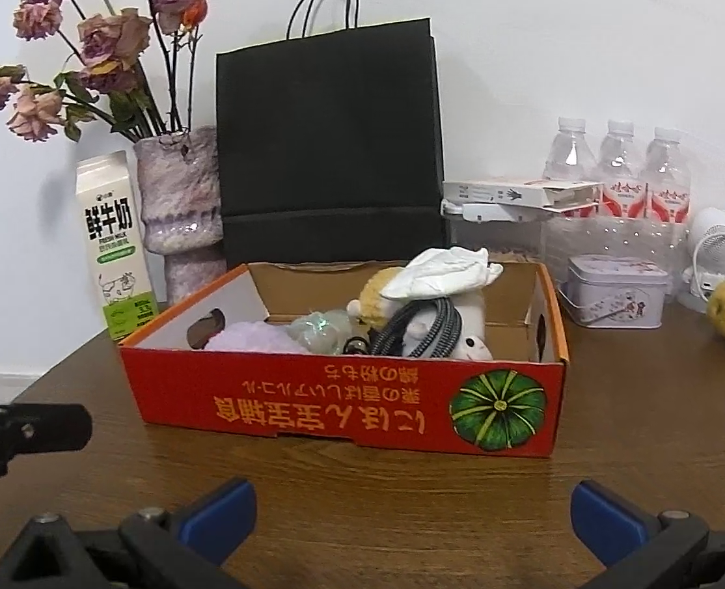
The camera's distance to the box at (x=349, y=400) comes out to 299 mm.
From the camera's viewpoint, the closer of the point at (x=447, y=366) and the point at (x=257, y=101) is the point at (x=447, y=366).
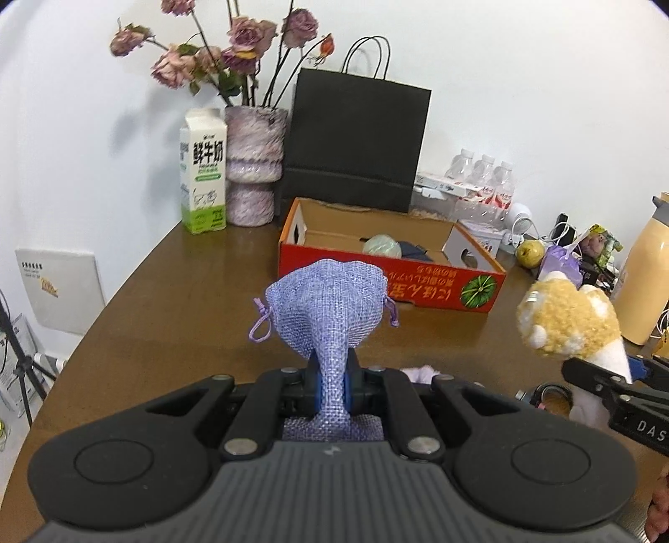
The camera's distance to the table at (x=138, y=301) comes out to 343 mm.
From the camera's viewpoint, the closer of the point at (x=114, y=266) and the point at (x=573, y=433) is the point at (x=573, y=433).
